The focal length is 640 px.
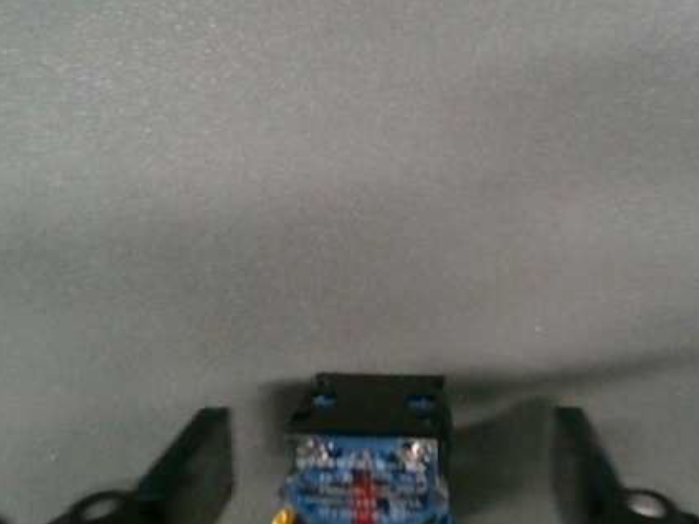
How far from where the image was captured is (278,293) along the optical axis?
0.16 metres

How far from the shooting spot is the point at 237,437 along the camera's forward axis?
0.568 feet

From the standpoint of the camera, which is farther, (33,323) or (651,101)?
(33,323)

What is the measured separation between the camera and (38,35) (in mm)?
151

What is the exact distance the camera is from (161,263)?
0.533 feet

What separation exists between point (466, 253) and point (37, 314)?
0.11 m

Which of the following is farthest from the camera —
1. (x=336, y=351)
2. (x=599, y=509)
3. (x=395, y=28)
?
(x=336, y=351)

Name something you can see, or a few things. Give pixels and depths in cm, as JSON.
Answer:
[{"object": "yellow-capped button", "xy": [364, 481], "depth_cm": 13.9}]

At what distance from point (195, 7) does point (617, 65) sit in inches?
3.73

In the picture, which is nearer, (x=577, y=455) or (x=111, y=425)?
(x=577, y=455)

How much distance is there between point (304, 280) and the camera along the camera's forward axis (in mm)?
158

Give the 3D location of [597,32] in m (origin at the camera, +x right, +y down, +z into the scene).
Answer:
(0.054, -0.050, 0.131)

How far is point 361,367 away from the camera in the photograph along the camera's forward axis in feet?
0.53

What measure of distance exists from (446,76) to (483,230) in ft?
0.12

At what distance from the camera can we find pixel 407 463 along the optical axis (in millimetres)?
137

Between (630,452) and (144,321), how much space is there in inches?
4.97

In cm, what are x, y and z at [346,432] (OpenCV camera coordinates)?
(0.0, 3.6, 14.0)

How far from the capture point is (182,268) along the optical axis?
16.2 centimetres
